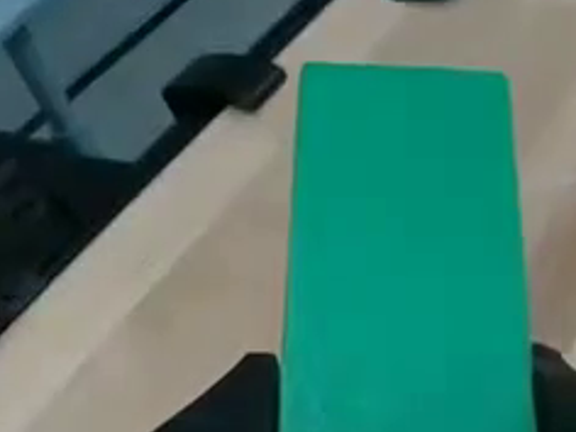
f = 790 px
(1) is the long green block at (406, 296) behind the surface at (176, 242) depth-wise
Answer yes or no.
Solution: No.
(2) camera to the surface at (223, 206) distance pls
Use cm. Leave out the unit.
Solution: 29.9
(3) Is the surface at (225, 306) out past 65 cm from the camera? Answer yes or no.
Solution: No.
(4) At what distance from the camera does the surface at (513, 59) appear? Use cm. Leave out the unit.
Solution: 30.1
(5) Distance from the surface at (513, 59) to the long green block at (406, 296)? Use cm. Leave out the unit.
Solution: 22.9
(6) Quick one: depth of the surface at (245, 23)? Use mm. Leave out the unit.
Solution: 2140
